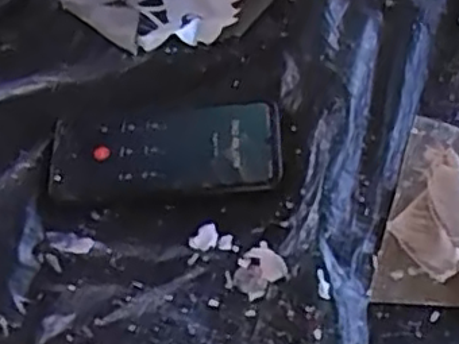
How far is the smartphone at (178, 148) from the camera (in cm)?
53.7
